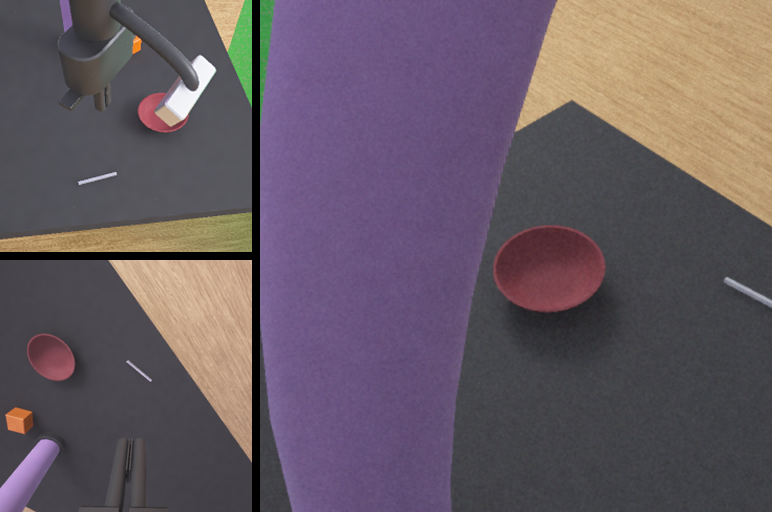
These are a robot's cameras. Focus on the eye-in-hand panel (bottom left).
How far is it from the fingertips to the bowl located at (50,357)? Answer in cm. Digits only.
32.9
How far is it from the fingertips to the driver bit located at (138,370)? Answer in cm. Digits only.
24.4
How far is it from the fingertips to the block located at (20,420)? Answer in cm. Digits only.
43.3
